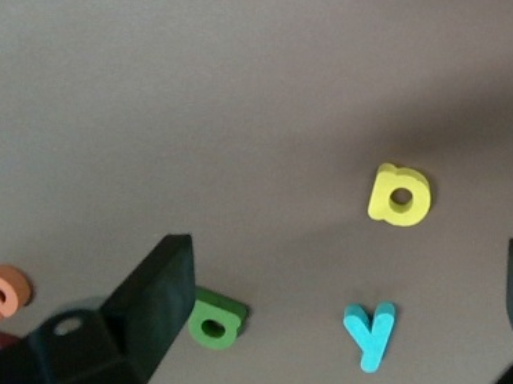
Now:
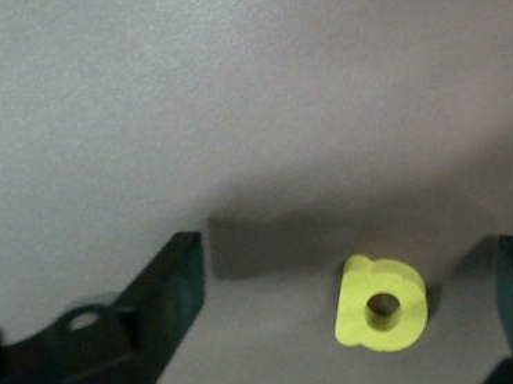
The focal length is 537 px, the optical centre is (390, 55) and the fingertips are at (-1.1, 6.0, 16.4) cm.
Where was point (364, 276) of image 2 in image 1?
[390, 176]
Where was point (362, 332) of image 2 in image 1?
[386, 212]
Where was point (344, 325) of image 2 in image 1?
[374, 206]
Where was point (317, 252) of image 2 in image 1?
[360, 158]
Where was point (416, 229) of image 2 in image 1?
[428, 149]
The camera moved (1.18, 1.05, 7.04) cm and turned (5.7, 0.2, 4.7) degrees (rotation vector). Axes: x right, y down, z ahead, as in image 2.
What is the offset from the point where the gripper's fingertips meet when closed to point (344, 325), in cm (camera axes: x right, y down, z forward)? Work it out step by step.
Match in image 1: (374, 206)
Lens distortion: small
Corrected for the turn = (374, 206) rotated by (-5.7, -0.2, -4.7) degrees = (387, 266)
Shift in y = 266 − 325 = -59 px
Pixels from centre = 266 − 55 = 211 px
Depth = (focal length × move down − pixels from centre × move ahead) / shift = (537 × 1.05 − 211 × 7.04) / (-59) = (563.85 − 1485.44) / (-59) = -921.59 / (-59) = 15.6 cm
Right of the camera = (x − centre x) × depth / focal length = (344 − 390) × 15.6 / 537 = -1.3 cm
Down from the camera = (y − centre y) × depth / focal length = (325 − 55) × 15.6 / 537 = 7.8 cm
Offset = (right, down, depth) − fingertips = (-1.3, 7.8, 15.6) − (-1.1, 6.0, 16.4) = (-0.2, 1.8, -0.8) cm
Between the fingers? no
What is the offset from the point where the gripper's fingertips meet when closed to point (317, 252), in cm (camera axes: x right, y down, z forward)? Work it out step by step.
Match in image 1: (360, 158)
Lens distortion: small
Corrected for the turn = (360, 158) rotated by (-5.7, -0.2, -4.7) degrees = (368, 217)
Shift in x = 368 − 317 = 51 px
Pixels from centre = 368 − 390 = -22 px
Depth = (focal length × move right − pixels from centre × move ahead) / shift = (537 × 1.18 − (-22) × 7.04) / 51 = (633.66 − (-154.88)) / 51 = 788.54 / 51 = 15.5 cm
Right of the camera = (x − centre x) × depth / focal length = (317 − 390) × 15.5 / 537 = -2.1 cm
Down from the camera = (y − centre y) × depth / focal length = (252 − 55) × 15.5 / 537 = 5.7 cm
Offset = (right, down, depth) − fingertips = (-2.1, 5.7, 15.5) − (-1.1, 6.0, 16.4) = (-1.0, -0.3, -0.9) cm
Between the fingers? yes
